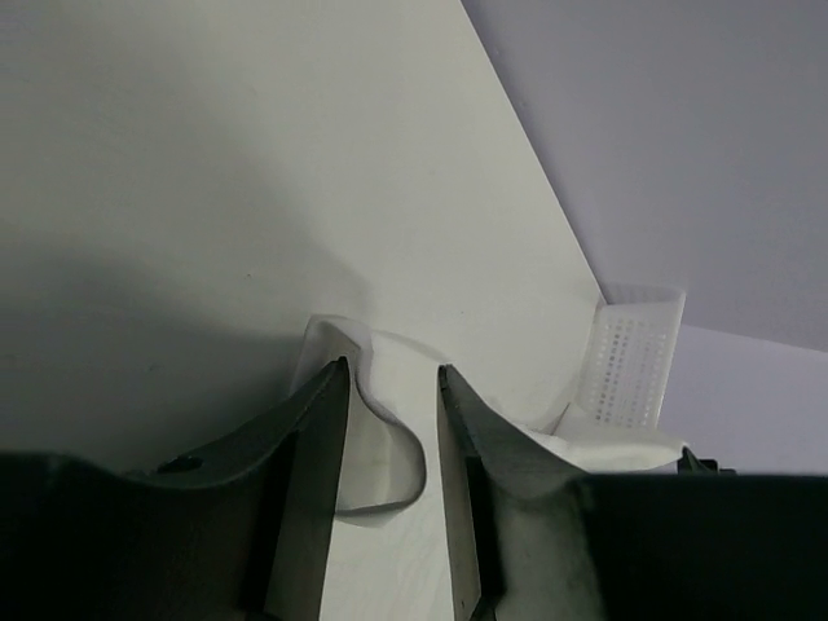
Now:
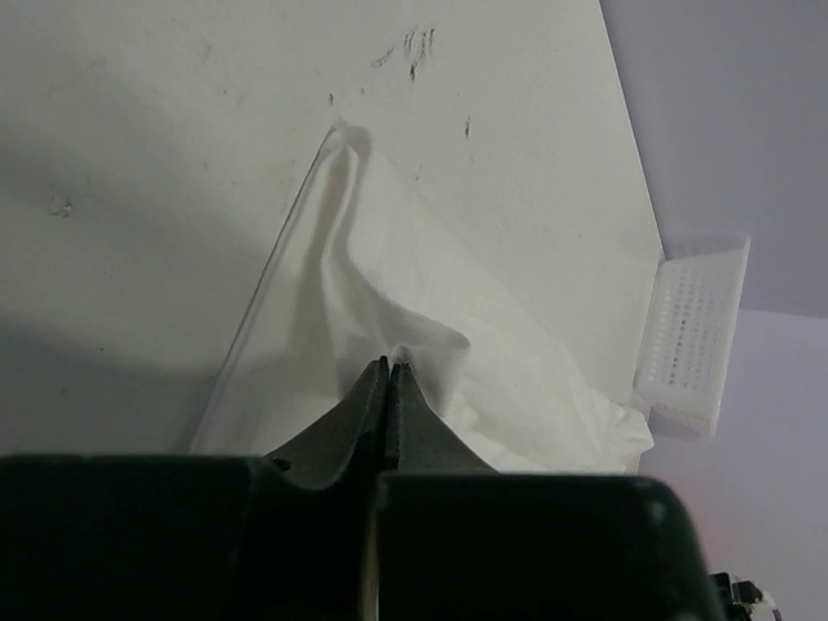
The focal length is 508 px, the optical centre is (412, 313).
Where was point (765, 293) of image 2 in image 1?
[695, 319]
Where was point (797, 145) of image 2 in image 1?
[736, 260]
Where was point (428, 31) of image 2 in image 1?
hidden
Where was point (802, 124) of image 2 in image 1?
[743, 252]
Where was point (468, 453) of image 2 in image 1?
on the gripper
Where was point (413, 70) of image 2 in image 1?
hidden
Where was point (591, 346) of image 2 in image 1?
hidden
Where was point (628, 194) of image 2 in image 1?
[565, 292]
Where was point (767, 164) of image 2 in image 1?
[706, 265]
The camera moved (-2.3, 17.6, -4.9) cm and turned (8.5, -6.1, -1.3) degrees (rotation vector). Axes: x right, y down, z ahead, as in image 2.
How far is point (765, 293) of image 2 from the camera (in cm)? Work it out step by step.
Match in image 1: (695, 319)
Lens distortion: small
Corrected for the turn = (695, 319) rotated by (-8.5, 6.1, 1.3) degrees = (774, 406)
Shift in y = 406 - 293 = 113 px
Pixels from centre = 406 - 313 = 93 px
Depth = (focal length · move down - pixels from centre · move ahead) / shift = (508 · 17.6 - 93 · (-4.9)) / 113 = (8940.8 - (-455.7)) / 113 = 9396.5 / 113 = 83.2 cm
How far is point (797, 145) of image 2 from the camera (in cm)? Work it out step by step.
Match in image 1: (736, 260)
Lens distortion: small
Corrected for the turn = (736, 260) rotated by (-8.5, 6.1, 1.3) degrees = (817, 343)
Shift in y = 343 - 145 = 198 px
Pixels from centre = 343 - 313 = 30 px
Depth = (focal length · move down - pixels from centre · move ahead) / shift = (508 · 17.6 - 30 · (-4.9)) / 198 = (8940.8 - (-147)) / 198 = 9087.8 / 198 = 45.9 cm
